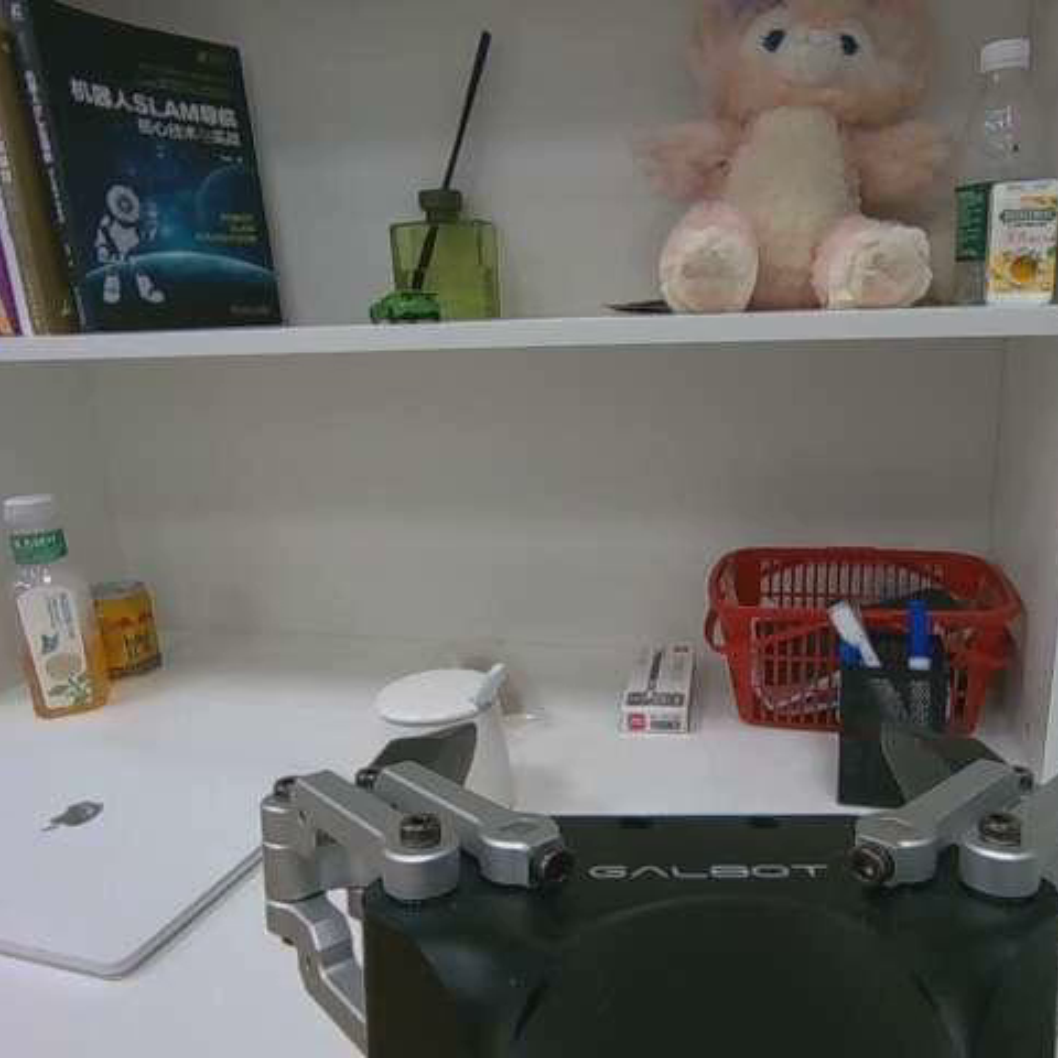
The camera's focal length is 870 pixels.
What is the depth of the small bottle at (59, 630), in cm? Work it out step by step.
True size ~ 20.4 cm
Edges: (37, 497), (73, 712)
Size in pixels = sqrt((73 - 37)**2 + (712 - 497)**2) = 218 px
Distance from the camera = focal length * true size / size in pixels = 870 * 20.4 / 218 = 81.4 cm
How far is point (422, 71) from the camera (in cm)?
79.6
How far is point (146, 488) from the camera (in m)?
0.976
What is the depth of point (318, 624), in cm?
98.0
